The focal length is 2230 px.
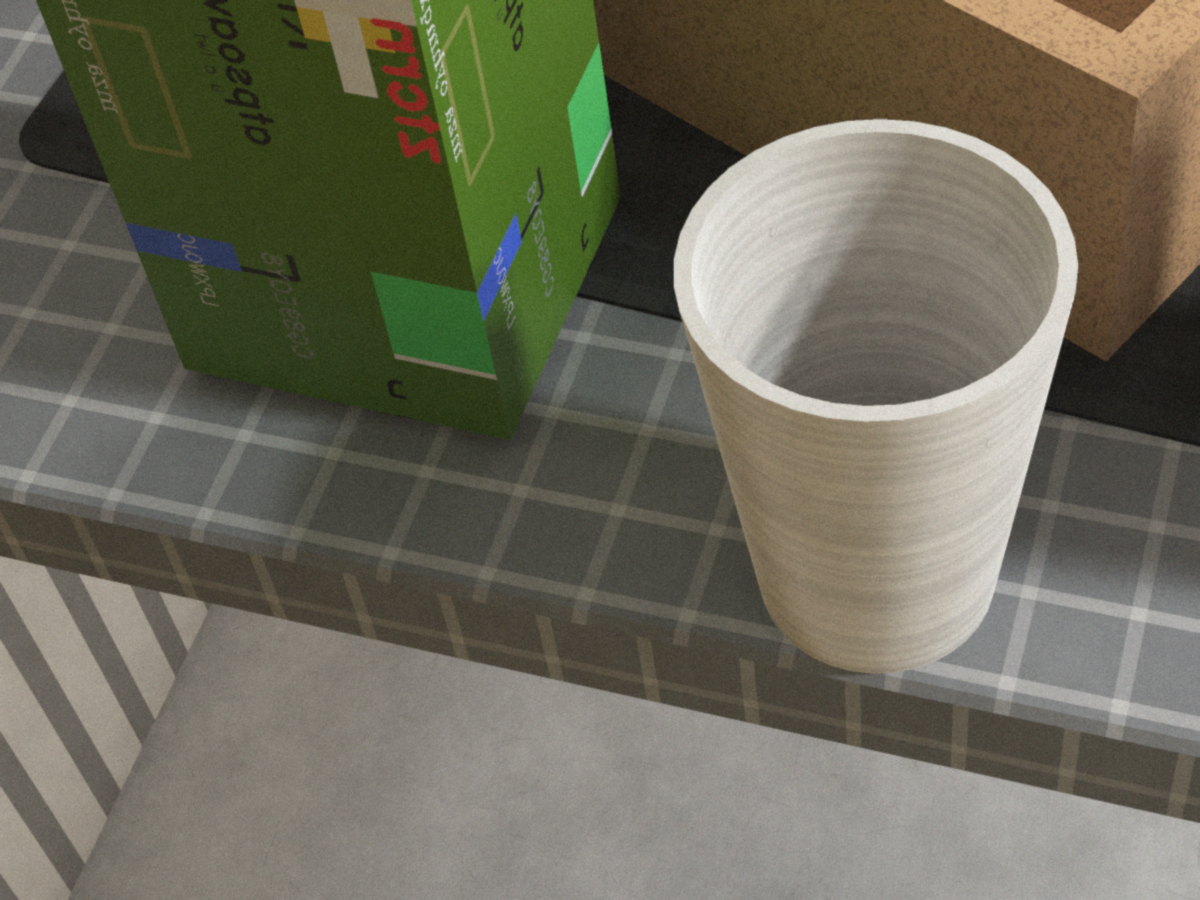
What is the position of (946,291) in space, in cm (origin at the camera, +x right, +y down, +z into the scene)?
(6.2, -2.9, 40.1)

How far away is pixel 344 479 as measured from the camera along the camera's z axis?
1.520 ft

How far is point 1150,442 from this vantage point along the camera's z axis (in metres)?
0.45

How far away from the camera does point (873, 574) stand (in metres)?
0.39

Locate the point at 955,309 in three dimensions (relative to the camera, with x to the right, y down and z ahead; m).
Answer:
(0.064, -0.025, 0.403)

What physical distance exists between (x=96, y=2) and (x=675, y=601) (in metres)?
0.16

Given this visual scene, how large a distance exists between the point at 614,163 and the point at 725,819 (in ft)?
2.82

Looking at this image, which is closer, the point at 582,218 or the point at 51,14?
the point at 51,14

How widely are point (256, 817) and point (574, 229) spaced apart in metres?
0.92

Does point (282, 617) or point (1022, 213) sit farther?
point (282, 617)

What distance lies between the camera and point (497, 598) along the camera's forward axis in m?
0.44

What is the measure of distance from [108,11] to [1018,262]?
0.17 metres

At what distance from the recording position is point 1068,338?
463 millimetres

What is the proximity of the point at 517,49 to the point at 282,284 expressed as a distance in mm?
69

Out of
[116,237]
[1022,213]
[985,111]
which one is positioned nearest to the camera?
[1022,213]

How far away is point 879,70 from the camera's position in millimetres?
449

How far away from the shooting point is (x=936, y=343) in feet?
1.35

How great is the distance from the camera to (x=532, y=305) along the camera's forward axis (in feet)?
1.50

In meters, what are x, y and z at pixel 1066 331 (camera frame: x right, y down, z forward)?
(0.097, -0.025, 0.462)

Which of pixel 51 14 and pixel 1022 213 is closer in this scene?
pixel 1022 213

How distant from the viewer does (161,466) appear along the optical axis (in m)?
0.47

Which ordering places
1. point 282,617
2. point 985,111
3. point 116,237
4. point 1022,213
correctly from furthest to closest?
point 116,237 > point 282,617 > point 985,111 > point 1022,213

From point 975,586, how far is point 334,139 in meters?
0.14
